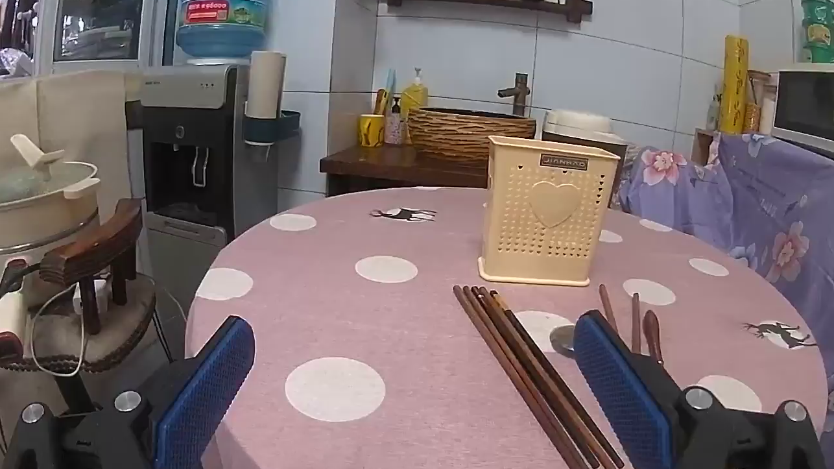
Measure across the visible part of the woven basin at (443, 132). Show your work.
Actual size: about 14.1 cm
Edge pixels: (468, 162), (473, 111)
Apparent size = sqrt((473 - 468)^2 + (162 - 111)^2) = 51 px
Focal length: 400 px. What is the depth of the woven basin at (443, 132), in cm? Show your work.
Distance from the camera = focal length * actual size / apparent size = 400 * 14.1 / 51 = 110.6 cm
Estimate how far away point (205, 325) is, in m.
0.31
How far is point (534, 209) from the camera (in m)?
0.41
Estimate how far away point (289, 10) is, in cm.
105.1
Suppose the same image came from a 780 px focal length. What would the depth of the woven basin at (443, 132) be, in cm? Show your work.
Distance from the camera = focal length * actual size / apparent size = 780 * 14.1 / 51 = 215.6 cm
